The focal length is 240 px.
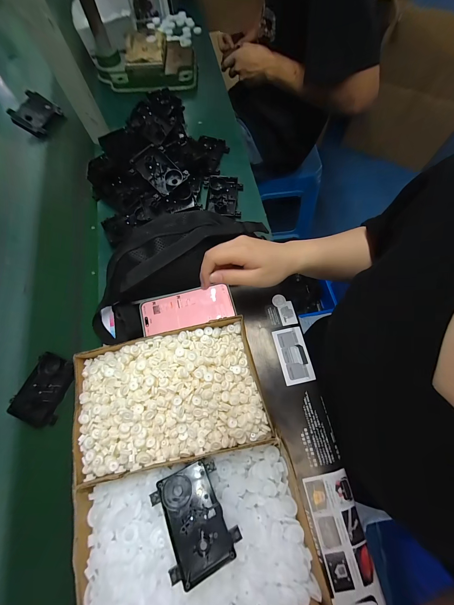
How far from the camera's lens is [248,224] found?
416 mm

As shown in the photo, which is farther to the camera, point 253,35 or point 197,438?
point 253,35

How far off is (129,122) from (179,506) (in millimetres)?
686

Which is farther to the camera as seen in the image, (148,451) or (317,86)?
(317,86)

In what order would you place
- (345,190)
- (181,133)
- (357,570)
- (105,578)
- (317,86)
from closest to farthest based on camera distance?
(105,578), (357,570), (317,86), (181,133), (345,190)

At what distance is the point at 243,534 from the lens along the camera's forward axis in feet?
0.957

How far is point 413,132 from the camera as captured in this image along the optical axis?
1165 millimetres

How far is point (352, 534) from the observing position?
312mm

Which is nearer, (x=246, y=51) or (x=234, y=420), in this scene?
(x=234, y=420)

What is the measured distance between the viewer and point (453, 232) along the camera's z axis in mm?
236

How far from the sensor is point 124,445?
0.320 metres

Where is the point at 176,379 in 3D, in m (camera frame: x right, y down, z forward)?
(-0.070, 0.108, 0.341)

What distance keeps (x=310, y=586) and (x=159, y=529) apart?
0.181m

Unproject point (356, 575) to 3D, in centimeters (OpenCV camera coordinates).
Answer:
(15.7, 33.3, 29.6)

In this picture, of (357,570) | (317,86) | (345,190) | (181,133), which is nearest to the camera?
(357,570)

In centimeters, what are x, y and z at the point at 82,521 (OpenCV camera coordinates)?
(-17.1, 26.0, 28.8)

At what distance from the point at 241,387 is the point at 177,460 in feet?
0.405

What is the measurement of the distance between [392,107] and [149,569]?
64.70 inches

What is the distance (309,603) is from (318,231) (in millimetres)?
1713

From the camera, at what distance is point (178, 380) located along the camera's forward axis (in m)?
0.341

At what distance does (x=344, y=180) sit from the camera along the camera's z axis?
54.35 inches

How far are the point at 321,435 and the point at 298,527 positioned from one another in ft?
0.364

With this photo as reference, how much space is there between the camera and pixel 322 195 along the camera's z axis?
57.72 inches
